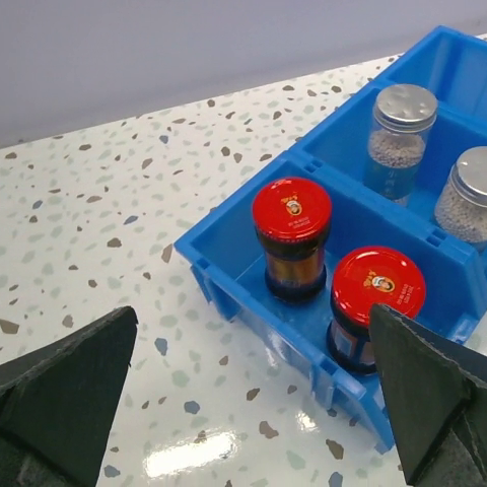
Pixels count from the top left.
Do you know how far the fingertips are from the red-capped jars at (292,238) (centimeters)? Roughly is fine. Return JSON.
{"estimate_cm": 17}
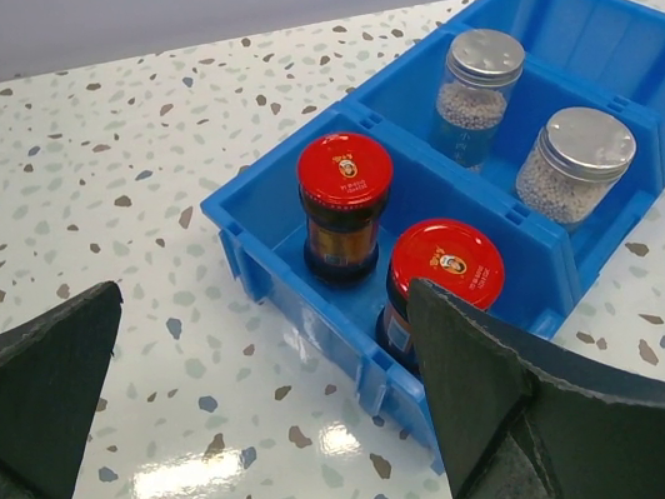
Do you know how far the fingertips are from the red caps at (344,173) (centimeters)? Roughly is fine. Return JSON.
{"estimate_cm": 20}
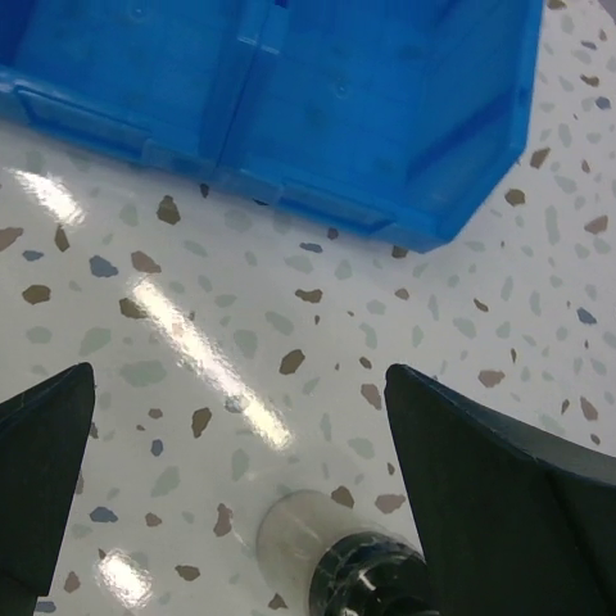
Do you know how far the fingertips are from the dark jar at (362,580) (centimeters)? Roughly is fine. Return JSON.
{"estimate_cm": 12}
